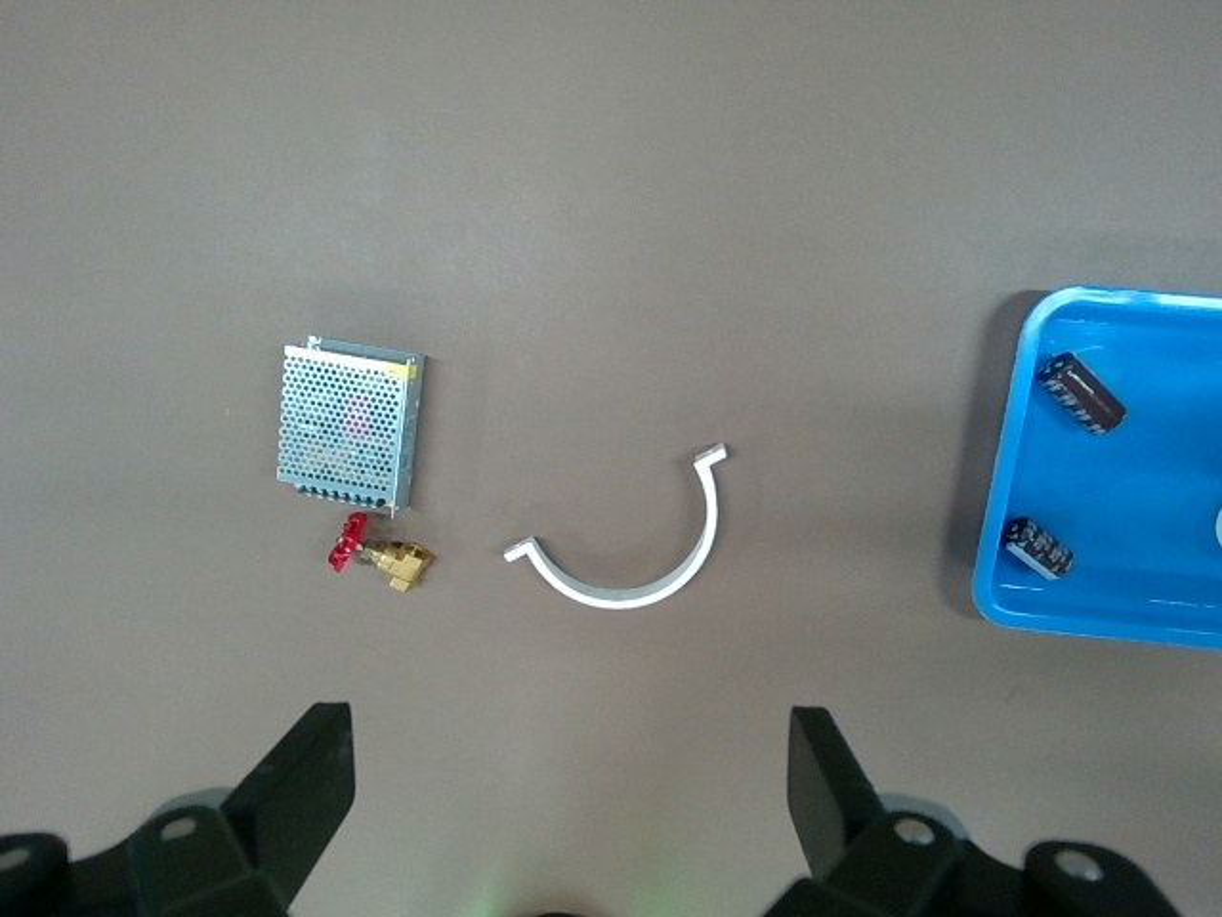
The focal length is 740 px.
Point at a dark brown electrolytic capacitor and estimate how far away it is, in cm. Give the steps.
Position in the image: (1072, 383)
Opposite edges: (1050, 361), (1114, 425)
Size in the image = sqrt((1114 - 1050)^2 + (425 - 361)^2) = 91 px
Actual size: about 6.8 cm
Distance from the camera = focal length * actual size / size in the image = 740 * 6.8 / 91 = 55.3 cm
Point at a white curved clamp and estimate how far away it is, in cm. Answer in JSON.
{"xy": [638, 597], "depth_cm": 61.0}
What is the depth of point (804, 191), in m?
0.553
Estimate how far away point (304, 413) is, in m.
0.586
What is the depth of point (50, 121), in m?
0.582
